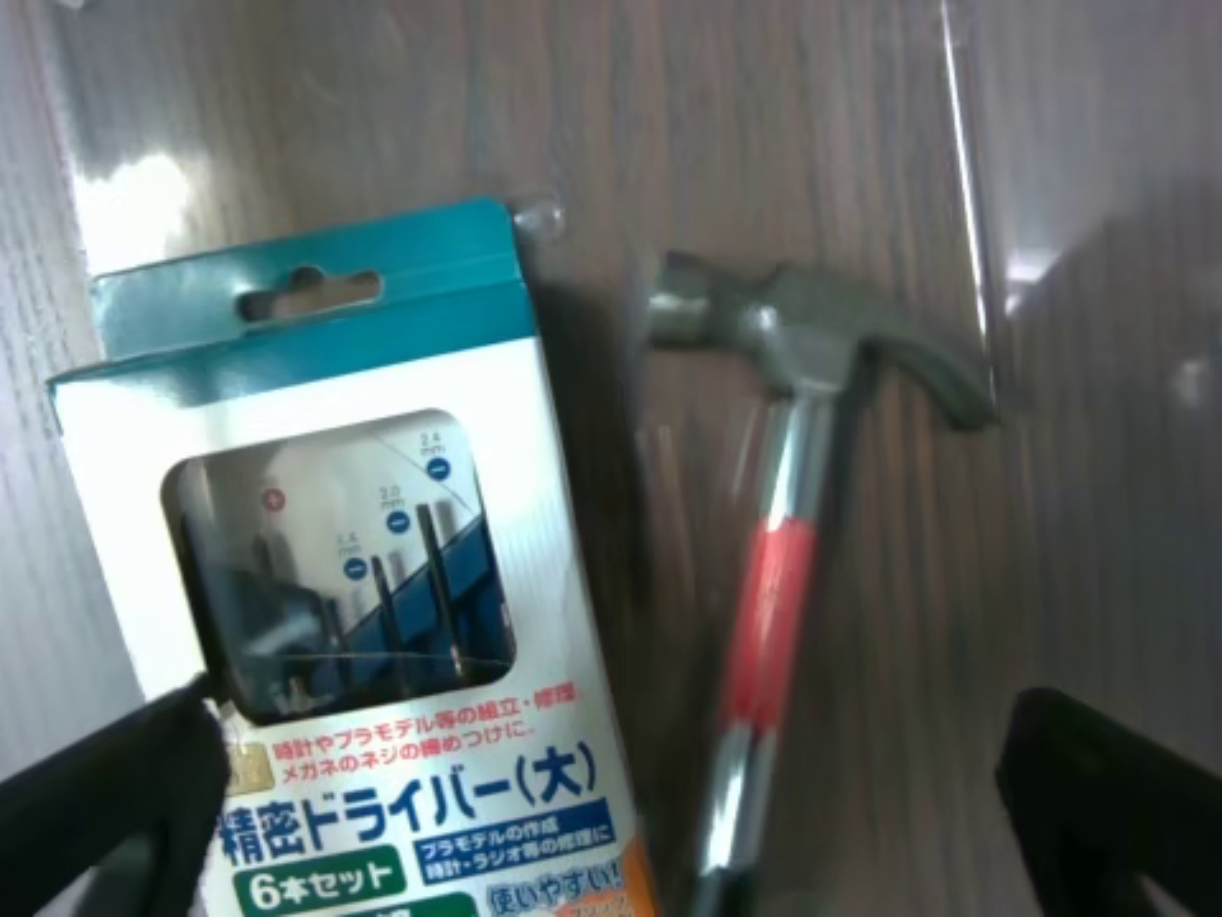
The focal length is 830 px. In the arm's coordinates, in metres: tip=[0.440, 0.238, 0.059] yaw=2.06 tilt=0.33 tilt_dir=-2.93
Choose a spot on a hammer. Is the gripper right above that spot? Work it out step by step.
Hammer: at (803, 322)
Spot straight below the gripper: (581, 636)
Gap right in the picture ≈ 0.044 m
Gap up in the picture ≈ 0.053 m
Picture right, in the arm's axes = (cos(yaw), sin(yaw)) = (cos(2.06), sin(2.06)) = (-0.470, 0.883)
Picture up, in the arm's axes = (-sin(yaw), cos(yaw)) = (-0.883, -0.470)
Move = gap right × picture right + gap up × picture up = 0.044 × (-0.470, 0.883) + 0.053 × (-0.883, -0.470) = (-0.067, 0.014) m
New position = tip + move = (0.440, 0.238) + (-0.067, 0.014) = (0.373, 0.252) m
Distance to move = √((-0.067)² + 0.014²) = 0.068 m
Lined up (within 0.02 m)? 0.068 ≥ 0.02, so no
